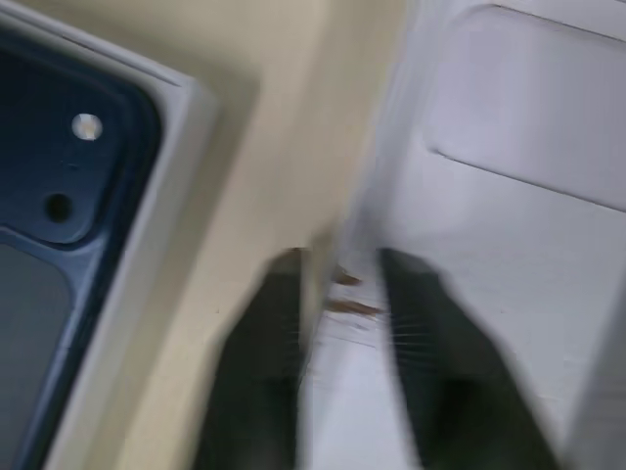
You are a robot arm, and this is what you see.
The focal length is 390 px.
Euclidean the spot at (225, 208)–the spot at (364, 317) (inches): 2
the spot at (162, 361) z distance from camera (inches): 5
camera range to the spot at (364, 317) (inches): 4
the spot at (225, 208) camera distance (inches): 4
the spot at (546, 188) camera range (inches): 4
